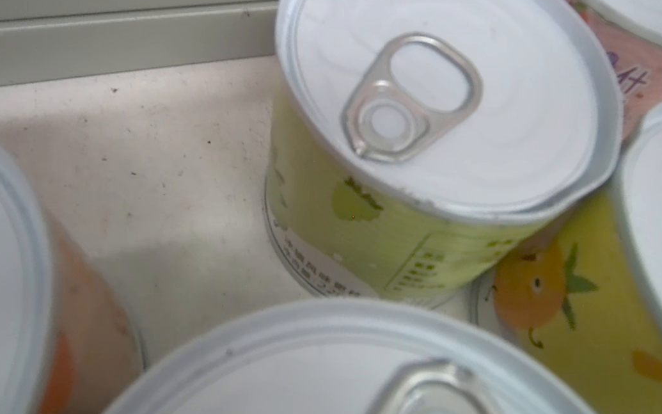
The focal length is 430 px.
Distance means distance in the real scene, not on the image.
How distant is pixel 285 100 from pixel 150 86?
3.40 inches

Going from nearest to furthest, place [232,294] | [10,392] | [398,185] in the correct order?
[10,392], [398,185], [232,294]

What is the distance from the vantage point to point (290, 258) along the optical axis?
12.0cm

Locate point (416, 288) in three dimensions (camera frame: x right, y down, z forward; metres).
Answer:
(0.020, 0.018, 0.102)

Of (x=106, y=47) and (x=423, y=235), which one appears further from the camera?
(x=106, y=47)

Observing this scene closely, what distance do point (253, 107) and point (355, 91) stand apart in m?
0.077

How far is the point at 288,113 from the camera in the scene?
3.25 inches

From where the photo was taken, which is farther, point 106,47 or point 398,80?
point 106,47

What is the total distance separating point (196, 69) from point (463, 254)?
0.114 meters

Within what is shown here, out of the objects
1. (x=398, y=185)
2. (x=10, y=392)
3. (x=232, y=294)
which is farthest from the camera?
(x=232, y=294)

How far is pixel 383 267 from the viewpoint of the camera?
0.095 meters

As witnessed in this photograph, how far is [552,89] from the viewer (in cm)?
9.2

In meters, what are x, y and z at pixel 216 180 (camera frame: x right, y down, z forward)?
(-0.036, -0.008, 0.135)

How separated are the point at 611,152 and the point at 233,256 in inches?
3.79

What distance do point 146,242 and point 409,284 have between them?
0.075 meters

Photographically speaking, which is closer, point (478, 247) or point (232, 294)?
point (478, 247)

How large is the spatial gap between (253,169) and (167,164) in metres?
0.027

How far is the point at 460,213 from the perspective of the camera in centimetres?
7.2

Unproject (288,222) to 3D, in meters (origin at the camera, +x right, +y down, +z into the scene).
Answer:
(-0.011, 0.004, 0.109)

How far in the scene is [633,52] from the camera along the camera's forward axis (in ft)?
0.359

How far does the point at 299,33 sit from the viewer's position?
0.085 meters

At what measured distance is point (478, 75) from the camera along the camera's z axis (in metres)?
0.088

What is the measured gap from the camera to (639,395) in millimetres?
77
